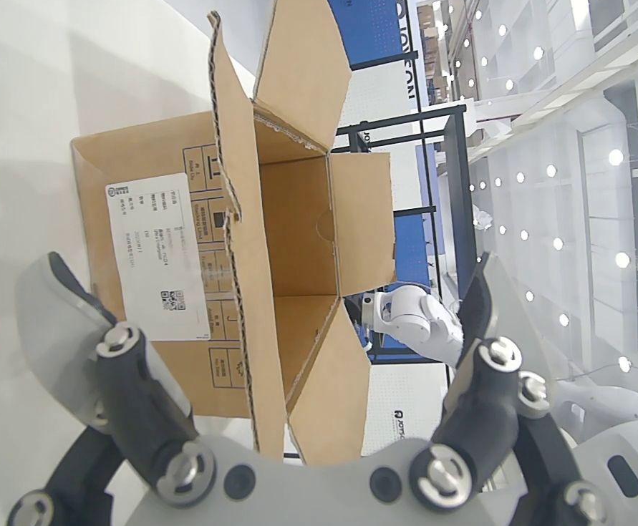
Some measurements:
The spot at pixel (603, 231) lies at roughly 4.4 m from the camera.
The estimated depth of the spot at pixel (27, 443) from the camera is 0.2 m.
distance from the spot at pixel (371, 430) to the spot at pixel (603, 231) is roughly 3.9 m
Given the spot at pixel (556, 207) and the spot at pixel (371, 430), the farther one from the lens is the spot at pixel (556, 207).
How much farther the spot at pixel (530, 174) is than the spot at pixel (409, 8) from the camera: 2.5 m.
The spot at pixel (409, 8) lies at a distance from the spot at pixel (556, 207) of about 3.8 m.
